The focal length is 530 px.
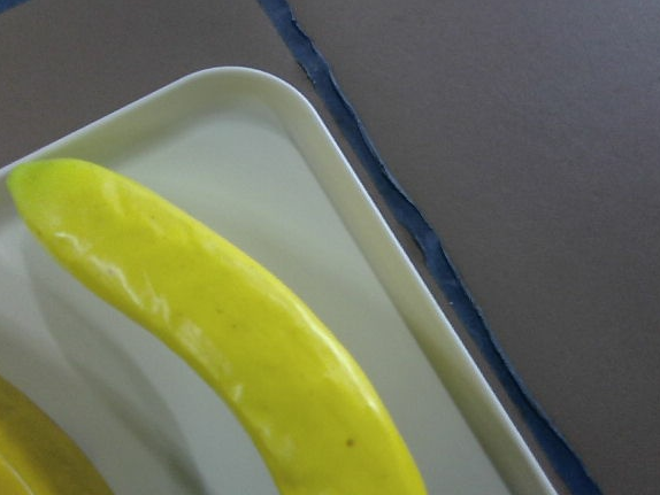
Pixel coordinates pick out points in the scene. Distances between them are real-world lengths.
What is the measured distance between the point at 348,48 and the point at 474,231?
0.282 ft

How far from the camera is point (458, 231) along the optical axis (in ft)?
0.65

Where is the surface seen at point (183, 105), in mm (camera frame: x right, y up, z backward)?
(-53, 51, -194)

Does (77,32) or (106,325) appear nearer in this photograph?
(106,325)

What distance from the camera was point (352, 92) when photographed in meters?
0.21

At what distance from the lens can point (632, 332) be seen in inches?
7.70

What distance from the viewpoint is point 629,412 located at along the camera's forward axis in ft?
0.62

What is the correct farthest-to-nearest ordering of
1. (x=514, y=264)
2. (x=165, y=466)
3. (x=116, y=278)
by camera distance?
(x=514, y=264) > (x=165, y=466) > (x=116, y=278)

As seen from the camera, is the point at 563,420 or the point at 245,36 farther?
the point at 245,36

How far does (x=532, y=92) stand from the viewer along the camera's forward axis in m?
0.21

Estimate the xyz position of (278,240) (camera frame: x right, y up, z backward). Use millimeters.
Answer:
(-18, 2, -190)

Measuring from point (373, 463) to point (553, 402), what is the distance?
0.10 metres

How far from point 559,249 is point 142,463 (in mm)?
165

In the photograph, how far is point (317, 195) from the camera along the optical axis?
19.4 cm

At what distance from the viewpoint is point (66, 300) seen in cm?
18.2

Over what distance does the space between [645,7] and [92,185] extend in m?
0.23

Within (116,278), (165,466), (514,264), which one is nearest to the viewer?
(116,278)

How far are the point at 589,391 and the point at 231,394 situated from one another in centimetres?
13.3

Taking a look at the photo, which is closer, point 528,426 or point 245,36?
point 528,426

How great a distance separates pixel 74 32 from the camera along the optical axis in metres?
0.20

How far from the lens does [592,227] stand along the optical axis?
0.666ft

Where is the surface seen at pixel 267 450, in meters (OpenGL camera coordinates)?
(-0.015, -0.048, -0.124)

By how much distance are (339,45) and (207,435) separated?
152mm
